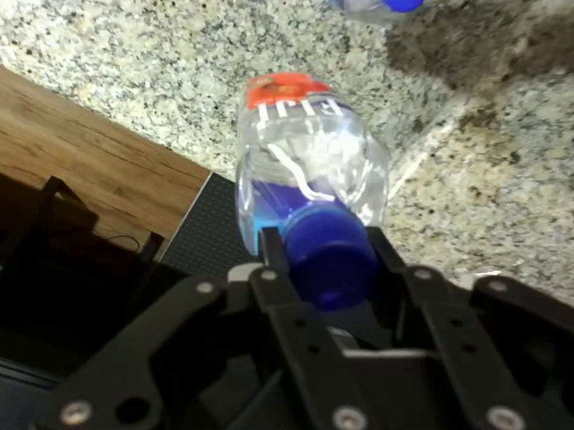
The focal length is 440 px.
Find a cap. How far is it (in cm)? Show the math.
Pixel: (333, 258)
Edges: (306, 207), (351, 306)
Apparent span = sqrt((351 - 306)^2 + (306 - 207)^2) = 109 px
Real span: about 3.8 cm
Depth = focal length * real span / apparent span = 440 * 3.8 / 109 = 15.3 cm
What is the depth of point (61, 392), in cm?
8.3
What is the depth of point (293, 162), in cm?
18.3
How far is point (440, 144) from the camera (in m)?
0.45
